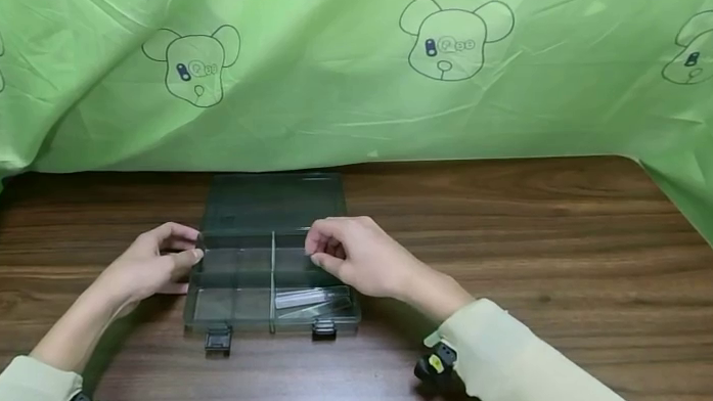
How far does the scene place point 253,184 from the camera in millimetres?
715

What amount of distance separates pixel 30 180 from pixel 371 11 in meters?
0.60

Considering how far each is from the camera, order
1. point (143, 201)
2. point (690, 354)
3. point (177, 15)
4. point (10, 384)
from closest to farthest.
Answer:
1. point (10, 384)
2. point (177, 15)
3. point (690, 354)
4. point (143, 201)

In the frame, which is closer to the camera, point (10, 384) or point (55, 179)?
point (10, 384)

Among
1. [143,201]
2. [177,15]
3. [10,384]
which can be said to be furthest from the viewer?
[143,201]

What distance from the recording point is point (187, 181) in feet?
2.31

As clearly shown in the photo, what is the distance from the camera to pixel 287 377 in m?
0.54

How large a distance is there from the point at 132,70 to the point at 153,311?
1.057 ft

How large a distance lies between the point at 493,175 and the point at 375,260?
35.6cm

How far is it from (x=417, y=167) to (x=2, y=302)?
0.62 meters

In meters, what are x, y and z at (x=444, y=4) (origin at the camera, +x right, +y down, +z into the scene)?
(0.095, -0.235, 0.504)

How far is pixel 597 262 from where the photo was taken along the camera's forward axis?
67.5 centimetres

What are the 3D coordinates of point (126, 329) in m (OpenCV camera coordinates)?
(-0.269, 0.166, 0.552)

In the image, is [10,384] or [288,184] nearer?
[10,384]

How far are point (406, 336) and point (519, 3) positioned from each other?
423 millimetres

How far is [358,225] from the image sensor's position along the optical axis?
528 mm

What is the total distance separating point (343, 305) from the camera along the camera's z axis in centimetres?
59.2

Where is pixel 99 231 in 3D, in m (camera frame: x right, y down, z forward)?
(-0.360, 0.049, 0.639)

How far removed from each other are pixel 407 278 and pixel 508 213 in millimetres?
283

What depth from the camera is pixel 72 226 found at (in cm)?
63.8

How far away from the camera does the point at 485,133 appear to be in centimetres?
68.7

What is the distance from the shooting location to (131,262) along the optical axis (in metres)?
0.49
